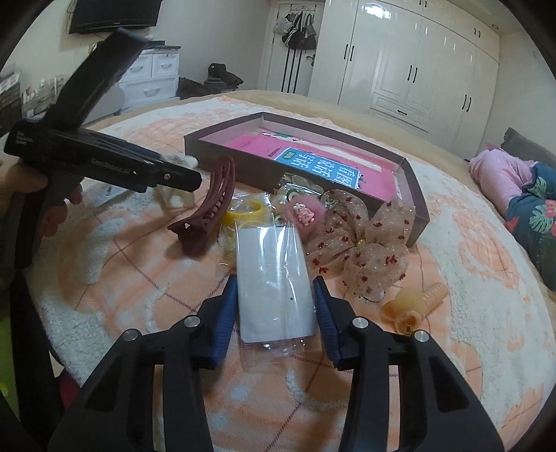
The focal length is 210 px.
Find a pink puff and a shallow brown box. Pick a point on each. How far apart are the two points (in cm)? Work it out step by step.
Pink puff: pixel (308, 218), depth ≈ 15.3 cm
Shallow brown box: pixel (261, 173), depth ≈ 21.9 cm
Offset across the image ≈ 6.4 cm
Depth offset = 21.9 - 15.3 = 6.6 cm
Straight-line distance = √(offset across the image² + depth offset²) = √(6.4² + 6.6²) = 9.2 cm
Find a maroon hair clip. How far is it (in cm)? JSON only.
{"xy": [195, 229], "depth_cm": 13.5}
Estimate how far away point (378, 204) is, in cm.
18.5
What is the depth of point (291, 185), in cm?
19.3
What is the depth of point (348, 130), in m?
0.54
